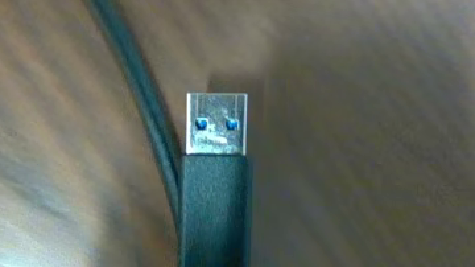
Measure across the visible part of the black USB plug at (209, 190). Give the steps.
Real span ~ 1.4 cm
Edge pixels: (180, 190), (250, 190)
Apparent span = 250 - 180 = 70 px
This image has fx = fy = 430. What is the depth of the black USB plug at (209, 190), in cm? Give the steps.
Distance = focal length * real span / apparent span = 430 * 1.4 / 70 = 8.6 cm
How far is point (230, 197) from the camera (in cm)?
8.8
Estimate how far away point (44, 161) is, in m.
0.097
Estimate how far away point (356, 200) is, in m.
0.107
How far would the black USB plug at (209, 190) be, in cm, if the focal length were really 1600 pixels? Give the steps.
Distance = focal length * real span / apparent span = 1600 * 1.4 / 70 = 32.0 cm
